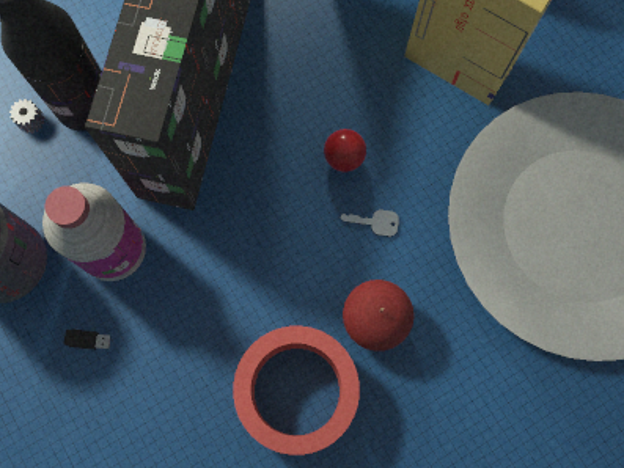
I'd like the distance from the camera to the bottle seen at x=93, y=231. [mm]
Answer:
610
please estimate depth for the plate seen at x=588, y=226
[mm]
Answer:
736
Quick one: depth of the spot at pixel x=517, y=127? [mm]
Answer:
747
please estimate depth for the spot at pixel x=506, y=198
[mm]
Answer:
741
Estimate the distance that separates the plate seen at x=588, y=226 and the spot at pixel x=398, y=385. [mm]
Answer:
232
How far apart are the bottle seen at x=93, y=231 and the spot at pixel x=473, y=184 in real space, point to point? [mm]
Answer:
347
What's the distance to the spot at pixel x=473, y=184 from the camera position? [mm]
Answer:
734
